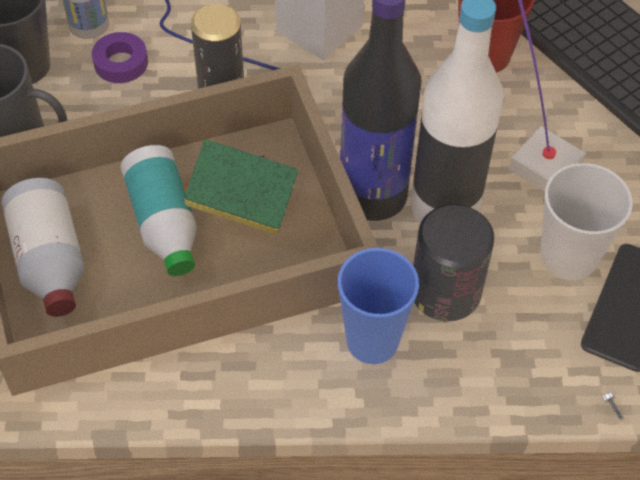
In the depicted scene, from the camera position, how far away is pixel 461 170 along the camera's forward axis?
1.196 m

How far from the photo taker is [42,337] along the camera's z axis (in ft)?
3.701

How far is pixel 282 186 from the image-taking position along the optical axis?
122.0cm

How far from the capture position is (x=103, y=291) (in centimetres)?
124.1

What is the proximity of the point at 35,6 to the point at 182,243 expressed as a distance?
0.361m

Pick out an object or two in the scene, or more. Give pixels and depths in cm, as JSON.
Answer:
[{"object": "bottle", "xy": [44, 242], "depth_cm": 119.5}]

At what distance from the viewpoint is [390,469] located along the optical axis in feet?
6.688

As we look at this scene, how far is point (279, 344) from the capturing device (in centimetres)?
121.2

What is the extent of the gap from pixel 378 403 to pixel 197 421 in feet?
0.580

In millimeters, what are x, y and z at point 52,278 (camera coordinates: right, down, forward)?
(-264, 38, 1188)

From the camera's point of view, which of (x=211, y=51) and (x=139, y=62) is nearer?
(x=211, y=51)

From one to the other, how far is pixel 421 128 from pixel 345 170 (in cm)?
10.3

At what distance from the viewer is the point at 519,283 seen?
1.255m

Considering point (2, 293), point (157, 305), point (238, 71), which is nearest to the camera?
point (157, 305)

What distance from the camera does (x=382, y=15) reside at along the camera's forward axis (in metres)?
1.071

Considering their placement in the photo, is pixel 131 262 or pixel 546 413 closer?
pixel 546 413

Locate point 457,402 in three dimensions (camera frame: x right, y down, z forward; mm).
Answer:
(135, 159, 1178)

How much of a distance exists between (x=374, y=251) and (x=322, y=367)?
13.8 centimetres
